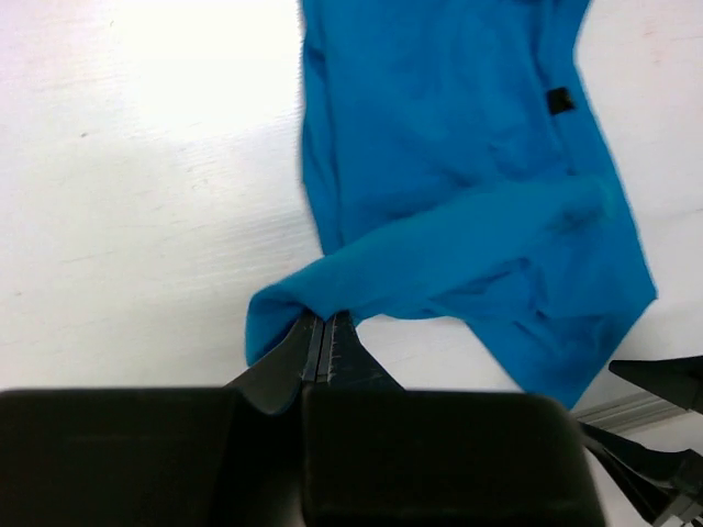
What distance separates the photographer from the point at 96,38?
9.76 inches

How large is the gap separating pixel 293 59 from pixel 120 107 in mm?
109

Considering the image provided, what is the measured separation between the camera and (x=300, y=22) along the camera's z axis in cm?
26.5

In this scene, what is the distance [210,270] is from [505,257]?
210mm

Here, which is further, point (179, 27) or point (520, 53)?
point (520, 53)

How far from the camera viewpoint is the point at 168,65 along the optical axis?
258 millimetres

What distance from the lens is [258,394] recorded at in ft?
0.247

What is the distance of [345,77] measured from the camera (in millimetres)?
275

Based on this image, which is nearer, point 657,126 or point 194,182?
point 194,182

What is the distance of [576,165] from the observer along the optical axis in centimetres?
31.2

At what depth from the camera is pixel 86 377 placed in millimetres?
292

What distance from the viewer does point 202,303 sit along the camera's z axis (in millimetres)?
294

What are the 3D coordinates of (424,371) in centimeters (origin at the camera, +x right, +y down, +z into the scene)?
(6.4, 8.1, 33.7)

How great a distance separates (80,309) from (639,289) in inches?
16.60

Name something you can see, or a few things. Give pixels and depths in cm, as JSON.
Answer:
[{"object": "cloth", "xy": [461, 144], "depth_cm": 29.9}, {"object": "small dark tag", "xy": [560, 101], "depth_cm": 29.9}]

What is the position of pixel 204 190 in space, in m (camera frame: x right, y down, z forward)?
(-0.089, -0.050, 0.278)

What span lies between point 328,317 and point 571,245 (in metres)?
0.273
